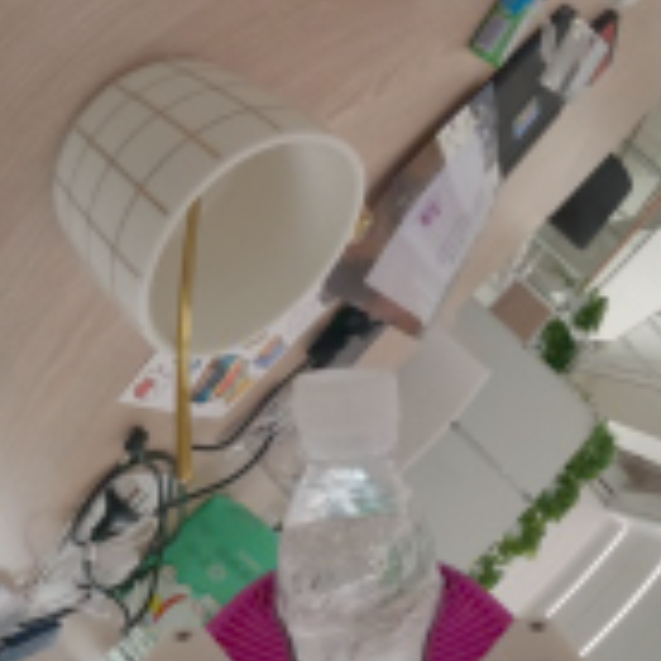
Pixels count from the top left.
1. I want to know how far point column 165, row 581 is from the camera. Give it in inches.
About 16.9 in
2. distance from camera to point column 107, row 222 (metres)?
About 0.095 m
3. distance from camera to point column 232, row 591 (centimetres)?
About 42.7 cm
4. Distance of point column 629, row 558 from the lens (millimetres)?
About 4988 mm
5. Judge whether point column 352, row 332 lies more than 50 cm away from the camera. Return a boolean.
False
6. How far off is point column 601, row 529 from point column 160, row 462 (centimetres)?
About 853.1 cm
